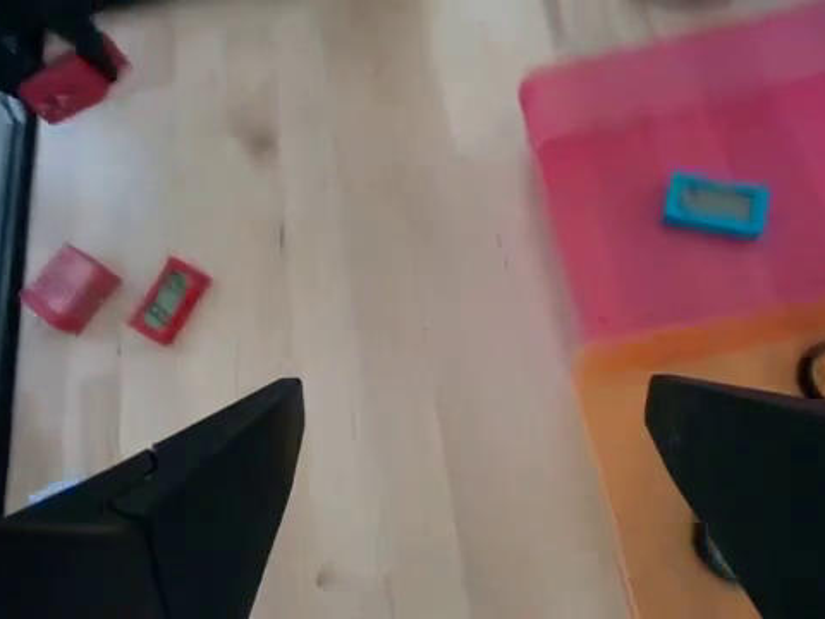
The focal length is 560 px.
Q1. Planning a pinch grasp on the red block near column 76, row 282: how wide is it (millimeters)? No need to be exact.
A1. 50

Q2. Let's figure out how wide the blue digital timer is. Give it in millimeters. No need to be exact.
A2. 37

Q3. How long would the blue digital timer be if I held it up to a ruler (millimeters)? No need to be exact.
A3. 64

